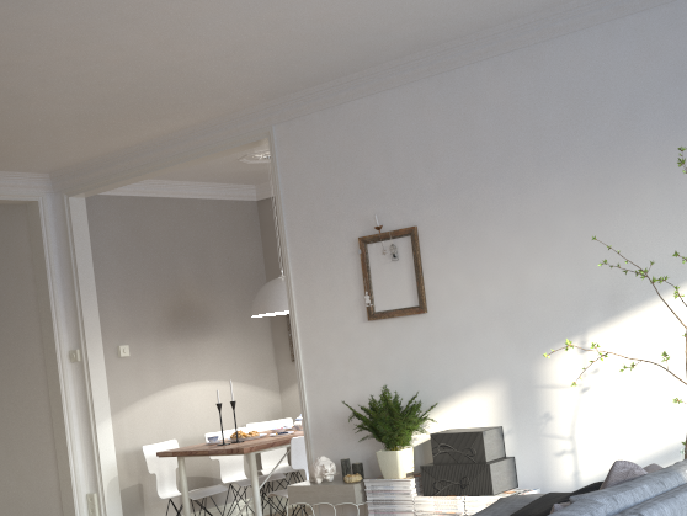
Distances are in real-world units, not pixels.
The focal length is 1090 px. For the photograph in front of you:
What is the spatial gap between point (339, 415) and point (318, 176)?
4.52 ft

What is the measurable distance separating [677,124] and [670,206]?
362mm

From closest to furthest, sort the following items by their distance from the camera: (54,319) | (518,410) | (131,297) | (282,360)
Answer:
(518,410) → (54,319) → (131,297) → (282,360)

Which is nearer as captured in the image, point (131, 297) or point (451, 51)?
point (451, 51)

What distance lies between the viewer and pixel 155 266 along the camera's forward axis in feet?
28.0

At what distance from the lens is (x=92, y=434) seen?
765cm

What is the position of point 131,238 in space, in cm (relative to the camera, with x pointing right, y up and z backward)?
(-163, 15, -837)

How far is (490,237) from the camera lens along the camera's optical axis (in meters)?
5.61

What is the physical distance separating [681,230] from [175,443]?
4400 millimetres

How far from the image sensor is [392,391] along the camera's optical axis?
601 centimetres

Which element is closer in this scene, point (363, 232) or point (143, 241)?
point (363, 232)

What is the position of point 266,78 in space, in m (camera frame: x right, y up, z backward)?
(-0.41, 0.95, -5.89)

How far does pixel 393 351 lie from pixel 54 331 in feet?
9.45

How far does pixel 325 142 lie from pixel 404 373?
4.59 ft

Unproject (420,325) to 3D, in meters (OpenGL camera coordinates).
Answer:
(0.41, -0.37, -5.88)

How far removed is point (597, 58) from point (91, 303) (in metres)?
4.13

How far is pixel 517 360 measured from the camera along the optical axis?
551 cm

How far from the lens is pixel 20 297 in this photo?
7.95 metres

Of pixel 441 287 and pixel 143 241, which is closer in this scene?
pixel 441 287

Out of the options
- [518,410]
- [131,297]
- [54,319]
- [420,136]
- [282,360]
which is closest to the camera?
[518,410]

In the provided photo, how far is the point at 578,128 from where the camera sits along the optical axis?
5.31m

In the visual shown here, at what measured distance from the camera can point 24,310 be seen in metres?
7.93

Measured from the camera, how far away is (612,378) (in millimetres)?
5193
